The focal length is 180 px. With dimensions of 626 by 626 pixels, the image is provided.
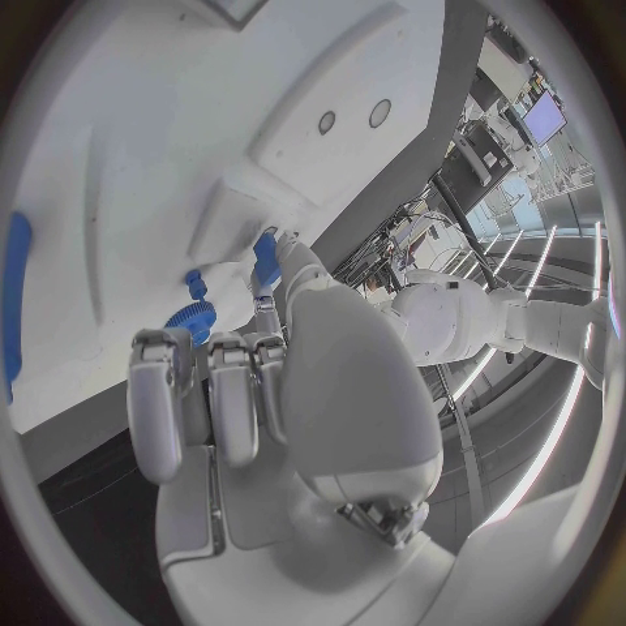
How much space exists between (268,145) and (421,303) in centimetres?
19.5

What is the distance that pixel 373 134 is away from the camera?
11.0 centimetres

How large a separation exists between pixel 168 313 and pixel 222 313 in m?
0.091

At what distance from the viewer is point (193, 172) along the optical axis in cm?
6.4

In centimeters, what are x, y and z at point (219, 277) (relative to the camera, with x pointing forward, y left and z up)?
(15.2, 8.3, 2.7)

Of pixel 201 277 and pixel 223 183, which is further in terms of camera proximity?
pixel 201 277

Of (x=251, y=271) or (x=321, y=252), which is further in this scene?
(x=321, y=252)

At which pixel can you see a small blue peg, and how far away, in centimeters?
[265,257], 12.5 centimeters

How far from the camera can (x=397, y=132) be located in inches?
4.86

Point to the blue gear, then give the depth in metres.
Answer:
[193, 320], 0.150 metres

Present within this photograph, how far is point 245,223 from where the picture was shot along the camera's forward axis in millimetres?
111

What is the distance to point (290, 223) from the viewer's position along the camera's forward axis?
0.149m

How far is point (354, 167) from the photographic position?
13.9cm

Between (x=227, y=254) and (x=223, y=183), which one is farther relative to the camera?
(x=227, y=254)

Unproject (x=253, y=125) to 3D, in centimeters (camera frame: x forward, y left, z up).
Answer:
(6.6, 2.7, 7.4)

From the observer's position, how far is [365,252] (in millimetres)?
533

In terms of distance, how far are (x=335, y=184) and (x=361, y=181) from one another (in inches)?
2.23

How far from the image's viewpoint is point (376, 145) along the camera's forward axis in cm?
12.7

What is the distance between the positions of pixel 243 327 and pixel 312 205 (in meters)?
0.261
